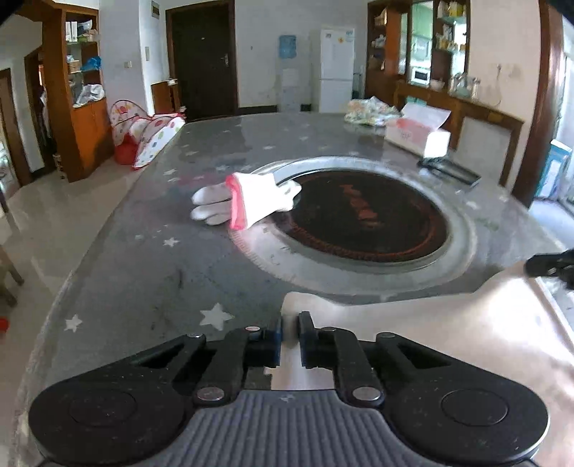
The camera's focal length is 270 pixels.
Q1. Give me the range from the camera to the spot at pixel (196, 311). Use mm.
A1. about 196 millimetres

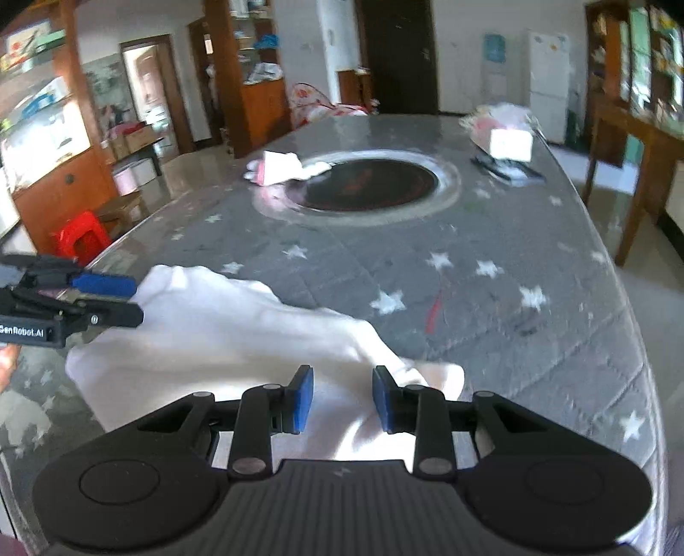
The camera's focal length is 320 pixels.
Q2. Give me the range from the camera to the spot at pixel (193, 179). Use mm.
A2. about 2996 millimetres

